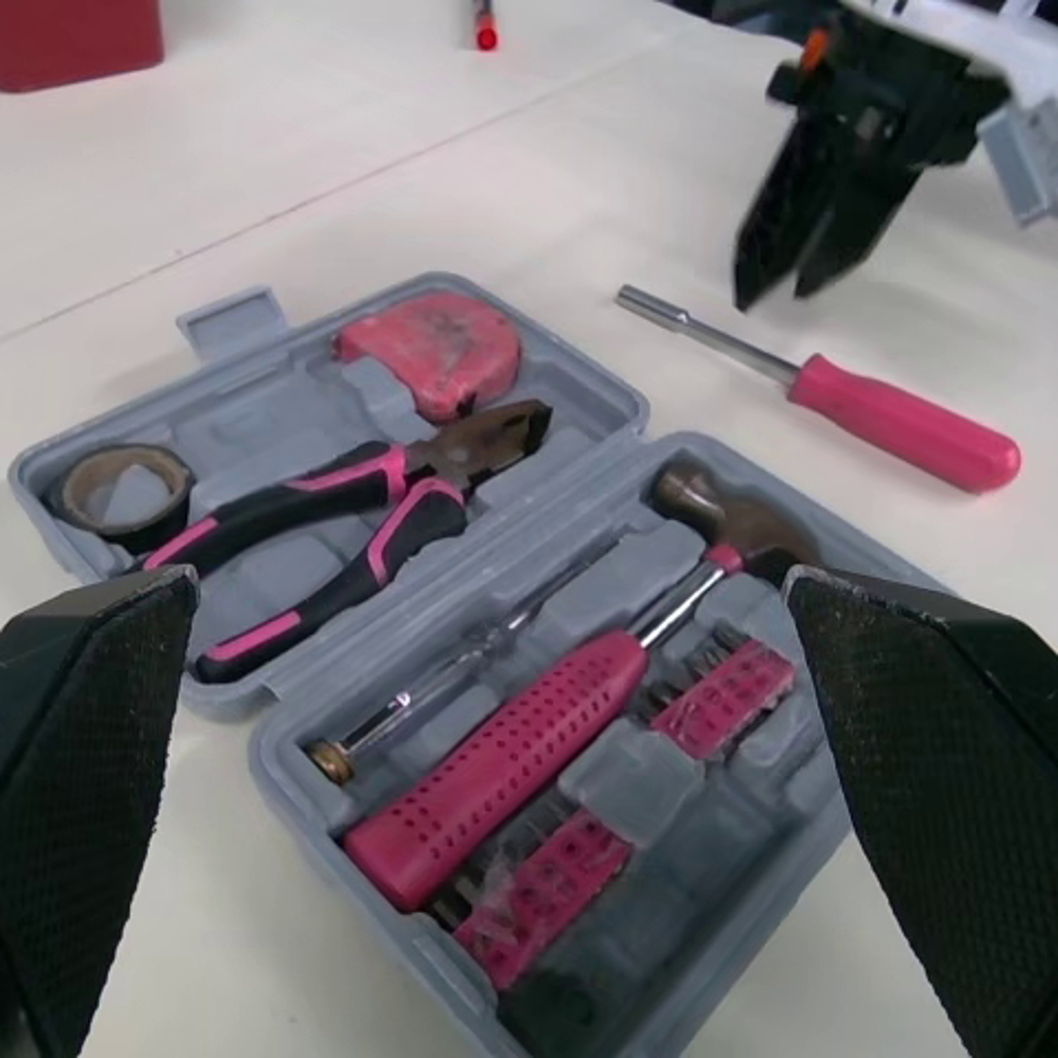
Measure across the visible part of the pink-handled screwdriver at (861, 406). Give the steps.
Physical size: about 17.4 cm
Endpoints: (617, 295), (1014, 476)
Apparent size = sqrt((1014 - 617)^2 + (476 - 295)^2) = 436 px
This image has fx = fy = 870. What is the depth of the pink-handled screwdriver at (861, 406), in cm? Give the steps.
Distance = focal length * physical size / apparent size = 870 * 17.4 / 436 = 34.7 cm
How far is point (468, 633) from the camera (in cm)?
25.4
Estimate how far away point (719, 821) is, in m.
0.223
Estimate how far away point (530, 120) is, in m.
0.521
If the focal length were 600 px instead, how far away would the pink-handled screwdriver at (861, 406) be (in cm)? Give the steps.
Distance = focal length * physical size / apparent size = 600 * 17.4 / 436 = 23.9 cm
